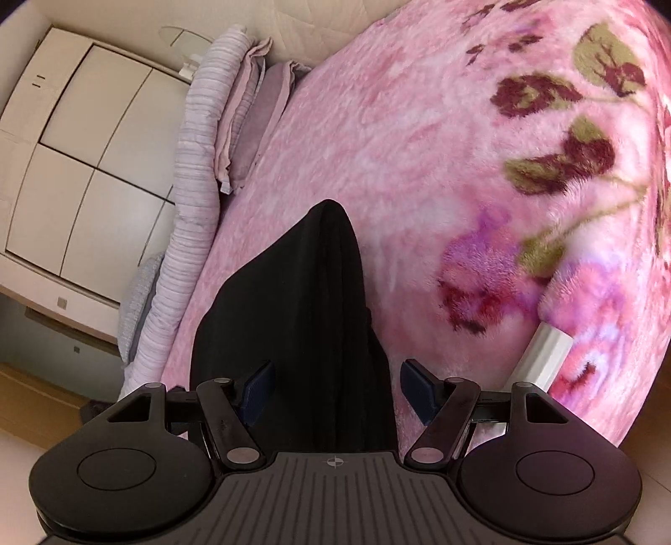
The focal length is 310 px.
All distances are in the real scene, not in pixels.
- Pixel (122, 411) is how far from pixel (317, 64)? A rough figure will do.
- approx. 37 inches
- Is the distance from the camera to pixel (122, 411) greater than the distance to pixel (365, 272)?
- no
- Range to pixel (547, 177)? A rough figure will do.
- approx. 5 inches
- Pixel (575, 142) is how far from the camera? A rough figure will do.
- approx. 4 inches
- How far is pixel (317, 64) from me, looking through this camera? A rough figure will do.
- approx. 29 inches
- depth from camera for pixel (348, 175)
A rough figure will do.
- approx. 12 inches
